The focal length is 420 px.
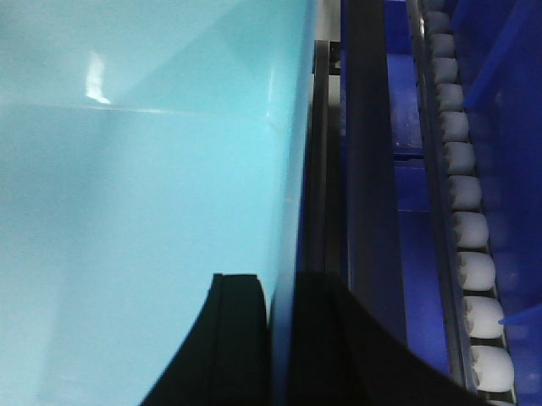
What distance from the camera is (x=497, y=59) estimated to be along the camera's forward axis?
328 millimetres

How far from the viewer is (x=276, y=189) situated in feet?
0.82

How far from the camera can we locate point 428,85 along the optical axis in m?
0.41

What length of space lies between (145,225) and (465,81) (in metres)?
0.33

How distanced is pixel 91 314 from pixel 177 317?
0.04 metres

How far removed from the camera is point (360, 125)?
1.076 ft

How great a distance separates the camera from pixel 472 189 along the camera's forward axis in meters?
0.36

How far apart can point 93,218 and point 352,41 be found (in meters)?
0.28

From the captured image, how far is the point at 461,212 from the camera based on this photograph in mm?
348

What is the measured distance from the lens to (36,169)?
22.5 cm

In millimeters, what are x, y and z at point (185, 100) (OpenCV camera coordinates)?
(-48, -50, 237)

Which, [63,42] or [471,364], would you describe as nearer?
[63,42]

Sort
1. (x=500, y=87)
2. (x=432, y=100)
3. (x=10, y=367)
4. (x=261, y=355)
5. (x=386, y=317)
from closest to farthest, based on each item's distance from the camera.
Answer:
(x=261, y=355) → (x=10, y=367) → (x=386, y=317) → (x=500, y=87) → (x=432, y=100)

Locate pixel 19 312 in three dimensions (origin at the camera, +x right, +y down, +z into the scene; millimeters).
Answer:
(-126, 62, 211)

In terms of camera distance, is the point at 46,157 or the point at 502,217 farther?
the point at 502,217

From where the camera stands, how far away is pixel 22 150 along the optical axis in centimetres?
22.8

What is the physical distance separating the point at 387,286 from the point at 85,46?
0.23 m

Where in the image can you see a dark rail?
(367, 170)
